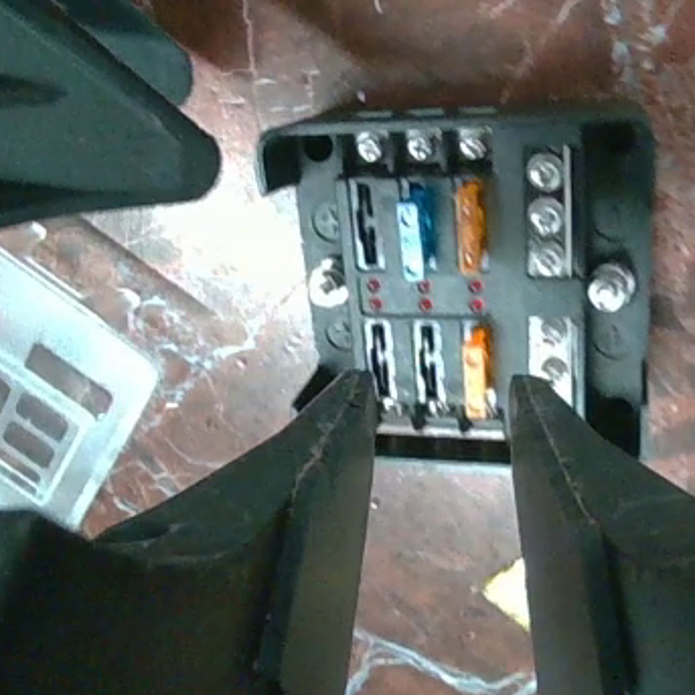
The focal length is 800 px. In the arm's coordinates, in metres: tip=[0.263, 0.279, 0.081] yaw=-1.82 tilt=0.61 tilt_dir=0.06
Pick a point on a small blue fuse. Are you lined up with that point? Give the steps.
Small blue fuse: at (416, 207)
Spot straight below the gripper: (460, 314)
Error right in the image ≈ -0.010 m
Error up in the image ≈ 0.026 m
Image right, in the arm's axes = (cos(yaw), sin(yaw)) = (cos(-1.82), sin(-1.82)) = (-0.247, -0.969)
Image up, in the arm's axes = (-sin(yaw), cos(yaw)) = (0.969, -0.247)
Move = error right × image right + error up × image up = -0.010 × (-0.247, -0.969) + 0.026 × (0.969, -0.247) = (0.028, 0.003) m
Target = tip + move = (0.263, 0.279) + (0.028, 0.003) = (0.291, 0.282) m
Length of the move = √(0.028² + 0.003²) = 0.028 m
Lined up (within 0.02 m)? 0.028 ≥ 0.02, so no
